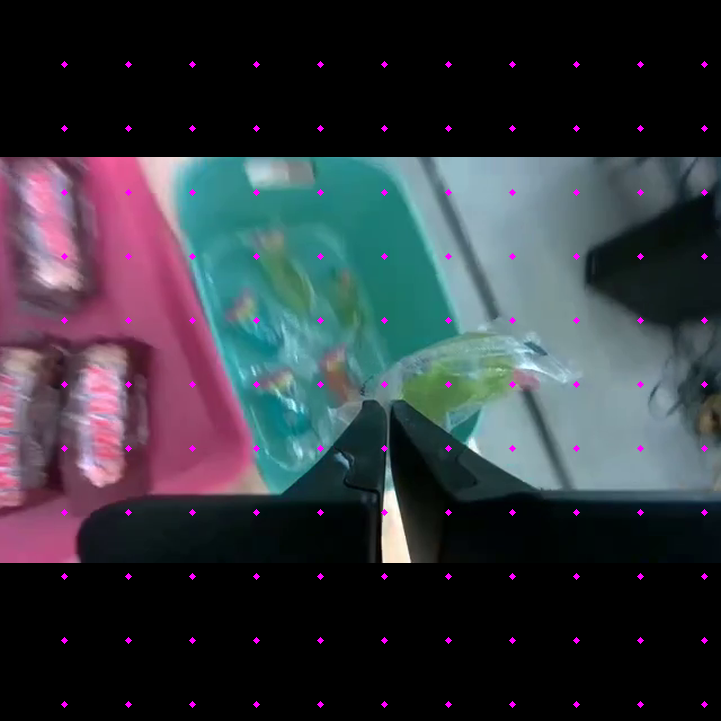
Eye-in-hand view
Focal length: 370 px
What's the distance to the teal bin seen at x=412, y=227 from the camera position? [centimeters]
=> 24.7
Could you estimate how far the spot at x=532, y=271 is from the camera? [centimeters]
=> 183.4
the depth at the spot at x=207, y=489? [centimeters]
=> 17.7
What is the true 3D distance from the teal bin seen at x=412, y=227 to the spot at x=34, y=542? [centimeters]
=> 28.0
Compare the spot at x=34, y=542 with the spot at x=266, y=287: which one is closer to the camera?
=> spot at x=34, y=542
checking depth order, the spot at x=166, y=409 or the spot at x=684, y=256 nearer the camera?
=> spot at x=166, y=409
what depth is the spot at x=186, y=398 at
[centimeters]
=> 23.3
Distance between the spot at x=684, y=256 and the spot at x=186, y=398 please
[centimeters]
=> 215.0
